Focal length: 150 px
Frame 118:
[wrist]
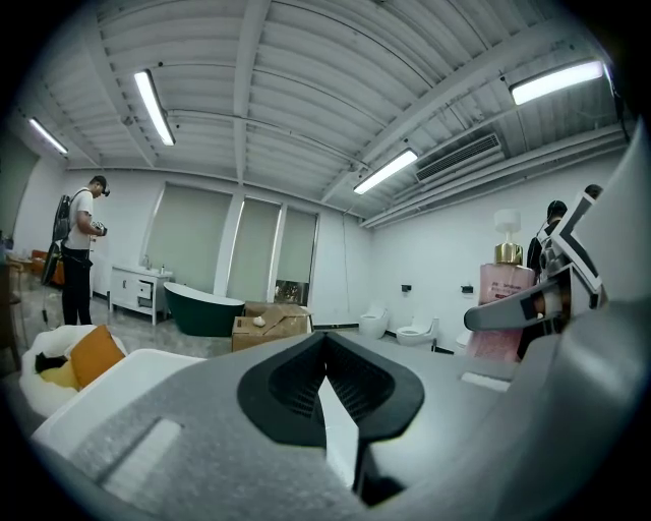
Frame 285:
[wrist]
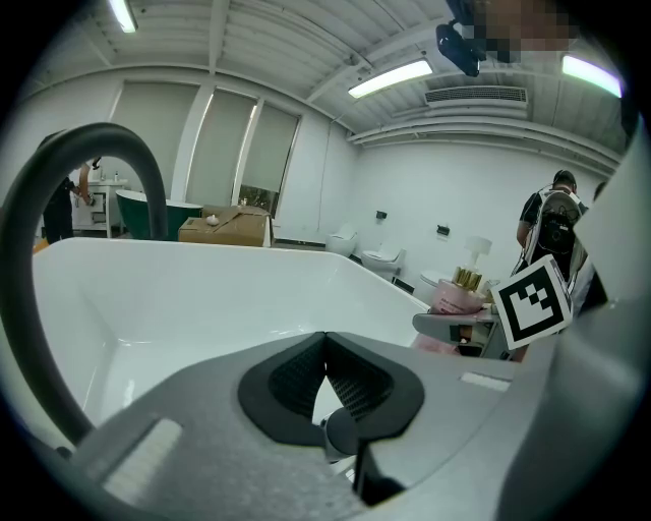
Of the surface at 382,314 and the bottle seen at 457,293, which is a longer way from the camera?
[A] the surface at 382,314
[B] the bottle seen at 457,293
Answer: [A] the surface at 382,314
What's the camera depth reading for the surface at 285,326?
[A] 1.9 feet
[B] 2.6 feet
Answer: [B] 2.6 feet
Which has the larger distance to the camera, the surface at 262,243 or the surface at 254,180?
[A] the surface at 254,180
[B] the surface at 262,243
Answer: [A] the surface at 254,180
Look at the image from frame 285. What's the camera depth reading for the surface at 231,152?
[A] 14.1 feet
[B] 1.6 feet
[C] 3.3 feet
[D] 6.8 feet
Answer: [D] 6.8 feet
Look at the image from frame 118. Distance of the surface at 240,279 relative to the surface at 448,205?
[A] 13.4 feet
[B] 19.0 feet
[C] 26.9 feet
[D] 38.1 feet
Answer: [A] 13.4 feet
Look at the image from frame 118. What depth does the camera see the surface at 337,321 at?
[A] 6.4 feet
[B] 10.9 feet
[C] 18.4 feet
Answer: [B] 10.9 feet
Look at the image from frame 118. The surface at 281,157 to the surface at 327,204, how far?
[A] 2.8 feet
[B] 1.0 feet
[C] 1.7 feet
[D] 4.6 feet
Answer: [D] 4.6 feet
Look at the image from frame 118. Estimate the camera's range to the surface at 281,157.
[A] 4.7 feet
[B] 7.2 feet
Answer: [B] 7.2 feet
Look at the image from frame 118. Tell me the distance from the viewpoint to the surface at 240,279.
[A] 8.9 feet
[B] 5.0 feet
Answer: [A] 8.9 feet
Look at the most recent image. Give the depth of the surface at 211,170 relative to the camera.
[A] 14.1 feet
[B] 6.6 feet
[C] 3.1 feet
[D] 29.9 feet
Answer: [B] 6.6 feet
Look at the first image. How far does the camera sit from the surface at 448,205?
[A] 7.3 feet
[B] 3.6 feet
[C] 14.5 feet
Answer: [A] 7.3 feet
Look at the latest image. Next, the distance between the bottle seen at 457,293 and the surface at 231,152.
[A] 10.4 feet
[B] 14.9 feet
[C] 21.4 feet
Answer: [A] 10.4 feet
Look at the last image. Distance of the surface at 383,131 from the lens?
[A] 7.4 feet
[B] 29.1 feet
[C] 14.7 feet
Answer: [A] 7.4 feet
